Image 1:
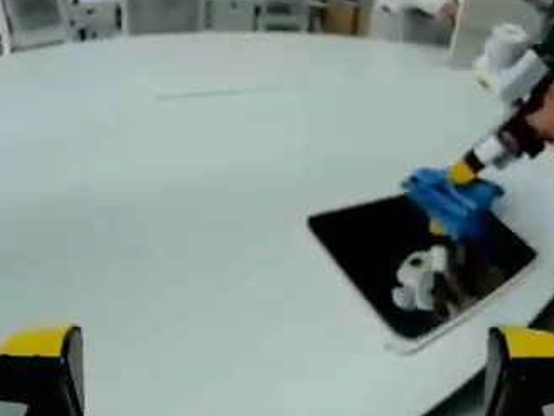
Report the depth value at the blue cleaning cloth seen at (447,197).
approximately 375 mm
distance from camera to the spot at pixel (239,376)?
approximately 218 mm
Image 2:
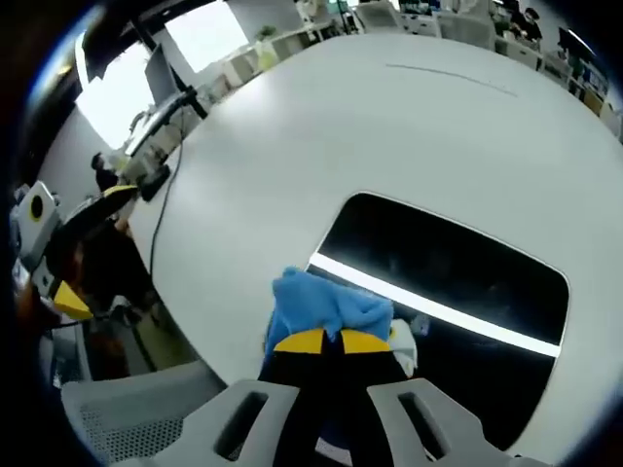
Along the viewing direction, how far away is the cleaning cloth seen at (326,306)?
approximately 113 mm
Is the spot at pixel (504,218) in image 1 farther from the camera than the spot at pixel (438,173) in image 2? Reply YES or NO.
YES
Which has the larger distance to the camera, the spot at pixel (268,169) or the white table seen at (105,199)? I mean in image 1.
the spot at pixel (268,169)
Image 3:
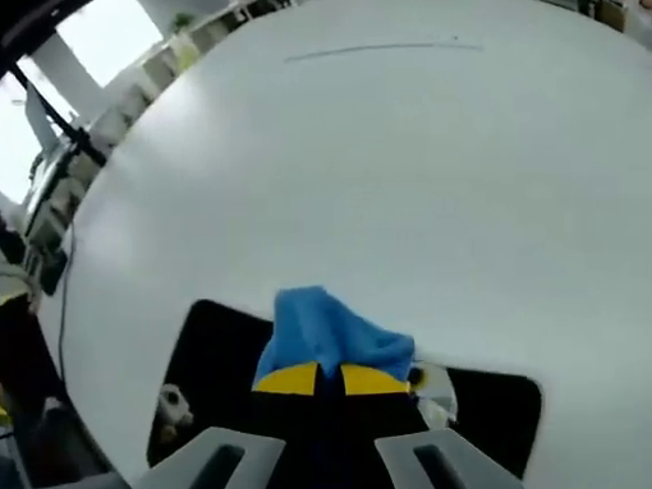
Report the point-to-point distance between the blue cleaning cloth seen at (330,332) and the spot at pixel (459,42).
approximately 405 mm
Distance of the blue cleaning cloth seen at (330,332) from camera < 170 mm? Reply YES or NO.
YES
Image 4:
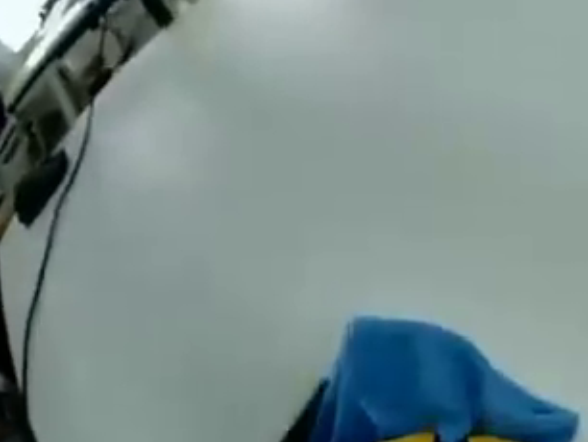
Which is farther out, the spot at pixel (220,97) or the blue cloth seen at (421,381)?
the spot at pixel (220,97)
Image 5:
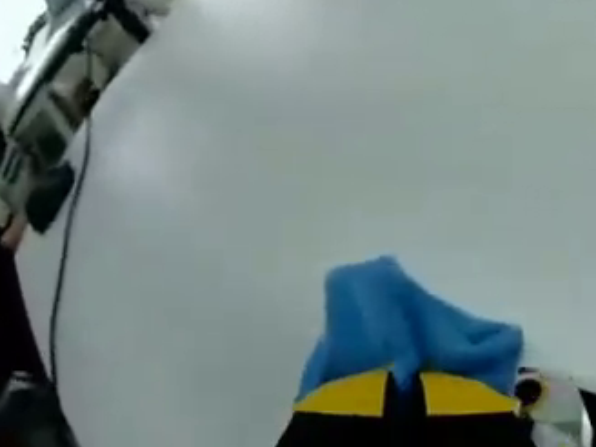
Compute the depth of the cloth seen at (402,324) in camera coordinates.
approximately 112 mm
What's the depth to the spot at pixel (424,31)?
approximately 215 mm
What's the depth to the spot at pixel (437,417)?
approximately 74 mm
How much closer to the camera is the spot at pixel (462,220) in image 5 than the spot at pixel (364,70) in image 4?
103 mm
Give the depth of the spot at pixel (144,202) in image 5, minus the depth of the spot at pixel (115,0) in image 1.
-1994 mm
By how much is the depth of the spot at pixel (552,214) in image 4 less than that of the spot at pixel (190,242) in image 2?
80 mm
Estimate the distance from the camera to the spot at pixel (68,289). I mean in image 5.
approximately 314 mm
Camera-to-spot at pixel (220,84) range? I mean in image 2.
approximately 3067 mm
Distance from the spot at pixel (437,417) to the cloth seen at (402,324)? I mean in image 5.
approximately 40 mm
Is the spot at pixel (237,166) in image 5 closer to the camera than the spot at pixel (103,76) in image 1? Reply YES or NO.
YES
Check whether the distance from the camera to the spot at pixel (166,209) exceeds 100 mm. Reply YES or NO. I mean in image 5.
YES
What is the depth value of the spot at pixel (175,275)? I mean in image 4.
approximately 231 mm
